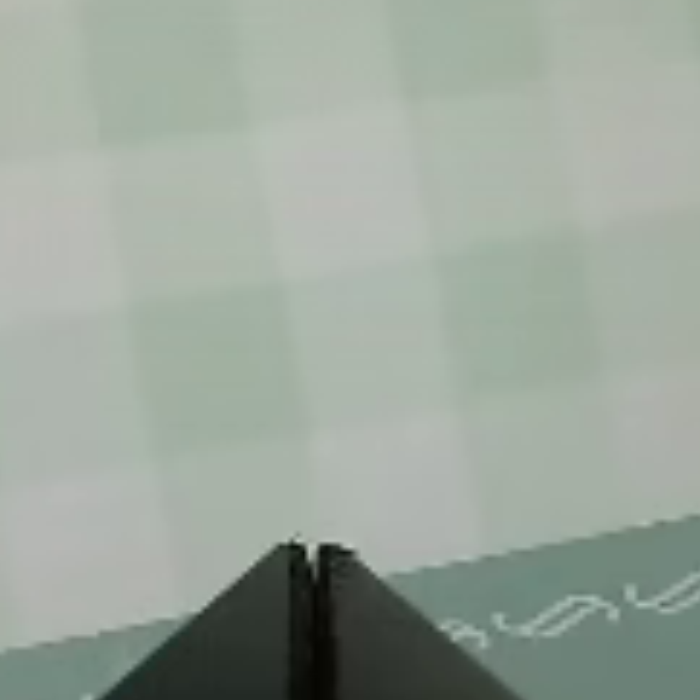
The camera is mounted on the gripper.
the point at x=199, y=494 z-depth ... 0.35 m.
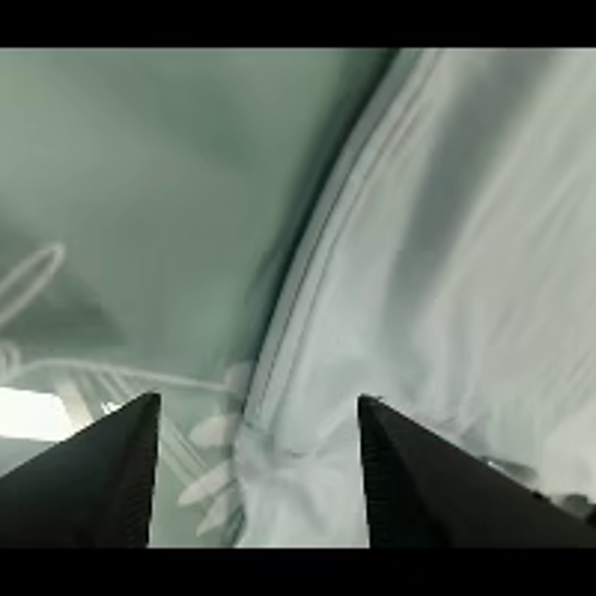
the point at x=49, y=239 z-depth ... 0.15 m.
